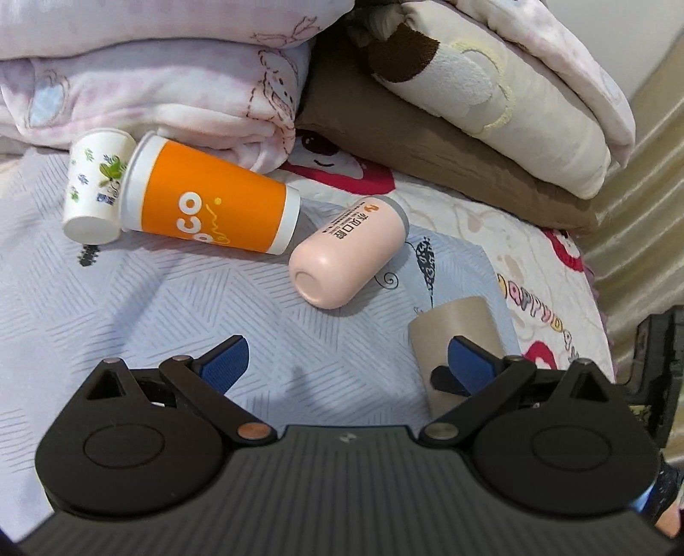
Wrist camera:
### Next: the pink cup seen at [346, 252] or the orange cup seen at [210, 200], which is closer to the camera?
orange cup

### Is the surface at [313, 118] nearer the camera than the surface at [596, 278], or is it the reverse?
surface at [313, 118]

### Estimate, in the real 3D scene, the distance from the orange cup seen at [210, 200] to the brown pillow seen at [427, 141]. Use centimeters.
30.8

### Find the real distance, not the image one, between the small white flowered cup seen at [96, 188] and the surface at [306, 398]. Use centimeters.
22.6

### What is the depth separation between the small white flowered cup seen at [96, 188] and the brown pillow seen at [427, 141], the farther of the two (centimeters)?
22.2

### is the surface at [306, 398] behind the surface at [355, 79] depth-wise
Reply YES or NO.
NO

